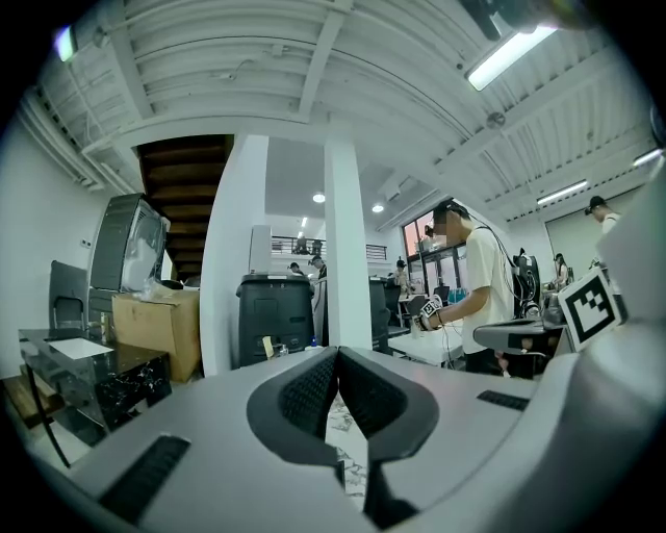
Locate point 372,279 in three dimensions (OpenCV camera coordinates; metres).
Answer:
(0.320, 0.105, 1.311)

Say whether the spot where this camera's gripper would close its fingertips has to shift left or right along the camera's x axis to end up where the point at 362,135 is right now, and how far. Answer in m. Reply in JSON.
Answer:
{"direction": "right", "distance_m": 0.282}

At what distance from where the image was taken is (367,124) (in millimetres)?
1307

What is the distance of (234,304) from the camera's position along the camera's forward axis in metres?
1.31

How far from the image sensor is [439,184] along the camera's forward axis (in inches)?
72.93

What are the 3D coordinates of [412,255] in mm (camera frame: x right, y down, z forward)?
(3325, -496, 6258)

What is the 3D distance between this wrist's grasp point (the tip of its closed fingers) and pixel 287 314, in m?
1.05

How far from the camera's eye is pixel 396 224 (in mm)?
6311

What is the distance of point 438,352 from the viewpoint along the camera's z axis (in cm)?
72.7

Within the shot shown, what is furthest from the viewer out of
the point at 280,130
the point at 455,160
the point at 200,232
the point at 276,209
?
the point at 276,209

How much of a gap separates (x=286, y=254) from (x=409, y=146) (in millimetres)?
5137

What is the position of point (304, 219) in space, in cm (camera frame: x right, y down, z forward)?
(-127.3, -203.9, 640.4)

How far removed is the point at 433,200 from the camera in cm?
524.1

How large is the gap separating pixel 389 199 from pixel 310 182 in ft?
9.60

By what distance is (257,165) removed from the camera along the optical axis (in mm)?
1836

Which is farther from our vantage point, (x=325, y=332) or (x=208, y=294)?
(x=325, y=332)

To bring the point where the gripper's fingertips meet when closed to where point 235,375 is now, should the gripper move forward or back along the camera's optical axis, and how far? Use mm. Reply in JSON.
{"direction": "back", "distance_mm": 50}

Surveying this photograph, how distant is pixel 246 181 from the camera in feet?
4.62

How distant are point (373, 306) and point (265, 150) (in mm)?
3046

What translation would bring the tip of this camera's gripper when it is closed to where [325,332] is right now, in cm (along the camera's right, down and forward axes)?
(-9.1, 53.5, 123.3)

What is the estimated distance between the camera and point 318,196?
5.60 meters

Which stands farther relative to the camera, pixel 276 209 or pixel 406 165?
pixel 276 209

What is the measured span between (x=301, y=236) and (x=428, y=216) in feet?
17.43

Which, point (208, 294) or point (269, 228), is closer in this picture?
point (208, 294)

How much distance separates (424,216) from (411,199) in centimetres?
89.7

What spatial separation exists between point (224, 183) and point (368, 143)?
1.40 meters

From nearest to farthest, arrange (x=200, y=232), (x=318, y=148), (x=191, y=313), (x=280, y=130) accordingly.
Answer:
(x=191, y=313) → (x=280, y=130) → (x=200, y=232) → (x=318, y=148)
